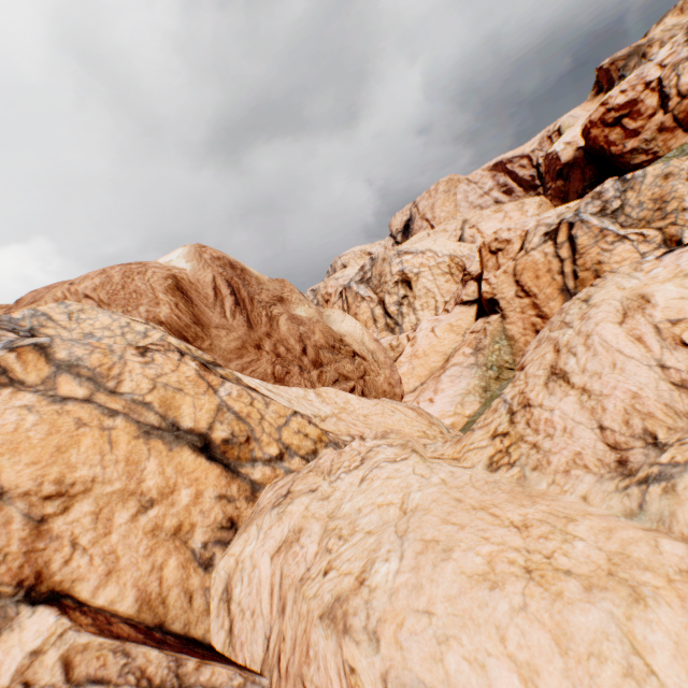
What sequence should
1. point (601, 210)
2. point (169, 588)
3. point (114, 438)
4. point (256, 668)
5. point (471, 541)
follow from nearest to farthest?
1. point (471, 541)
2. point (256, 668)
3. point (169, 588)
4. point (114, 438)
5. point (601, 210)

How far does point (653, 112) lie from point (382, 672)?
6636 centimetres

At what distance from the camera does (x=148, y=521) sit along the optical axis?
215 inches

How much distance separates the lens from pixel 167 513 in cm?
570

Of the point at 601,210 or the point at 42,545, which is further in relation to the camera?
the point at 601,210

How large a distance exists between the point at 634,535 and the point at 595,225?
1959 centimetres

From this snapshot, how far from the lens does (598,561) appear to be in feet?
8.82

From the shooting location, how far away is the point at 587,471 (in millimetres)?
3912

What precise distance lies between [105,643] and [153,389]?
425 centimetres

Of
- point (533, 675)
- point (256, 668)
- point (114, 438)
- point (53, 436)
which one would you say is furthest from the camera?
point (114, 438)

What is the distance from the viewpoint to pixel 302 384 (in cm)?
1452

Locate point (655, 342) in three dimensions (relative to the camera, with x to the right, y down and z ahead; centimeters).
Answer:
(383, -2, 424)

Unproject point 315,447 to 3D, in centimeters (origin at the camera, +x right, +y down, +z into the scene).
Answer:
(-72, 264, 874)

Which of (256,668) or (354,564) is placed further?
(256,668)

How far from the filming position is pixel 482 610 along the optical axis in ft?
8.78

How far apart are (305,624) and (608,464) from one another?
3.64 m

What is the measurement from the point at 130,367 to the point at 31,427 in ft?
6.50

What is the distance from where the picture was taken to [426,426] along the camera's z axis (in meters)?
14.4

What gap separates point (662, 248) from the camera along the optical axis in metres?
15.4

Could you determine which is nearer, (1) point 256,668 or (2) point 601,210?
(1) point 256,668

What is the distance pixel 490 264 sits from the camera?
2450cm

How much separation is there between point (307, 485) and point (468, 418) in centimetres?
1482

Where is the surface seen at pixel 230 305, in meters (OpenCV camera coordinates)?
(-4.43, -1.49, 13.42)
